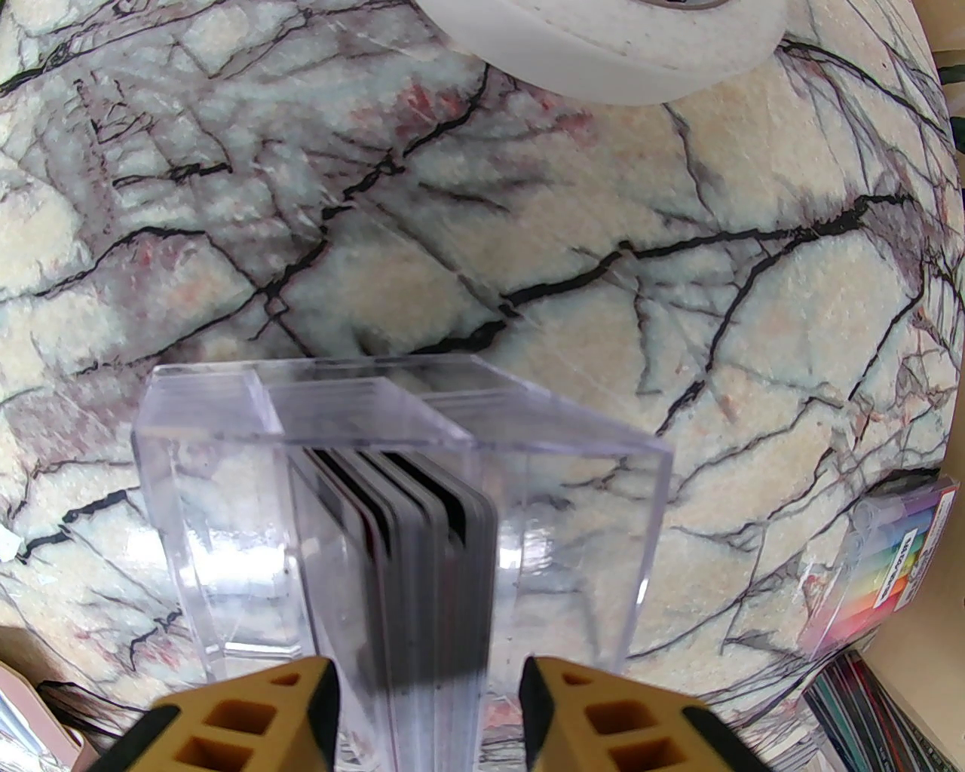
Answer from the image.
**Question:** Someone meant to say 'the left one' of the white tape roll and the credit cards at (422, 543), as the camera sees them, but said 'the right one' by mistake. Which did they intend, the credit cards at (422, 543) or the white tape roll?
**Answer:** The credit cards

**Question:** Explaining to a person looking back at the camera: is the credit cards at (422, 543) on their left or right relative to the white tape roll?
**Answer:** Right

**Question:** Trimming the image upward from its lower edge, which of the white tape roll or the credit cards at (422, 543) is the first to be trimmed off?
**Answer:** The credit cards

